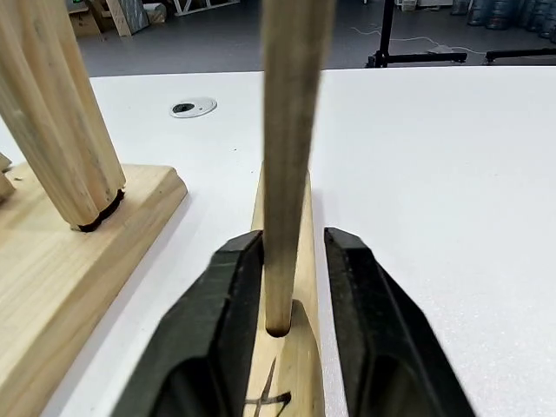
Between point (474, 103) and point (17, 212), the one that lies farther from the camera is point (474, 103).
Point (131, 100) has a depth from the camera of 38.9 centimeters.
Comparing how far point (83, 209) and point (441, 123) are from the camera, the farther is point (441, 123).
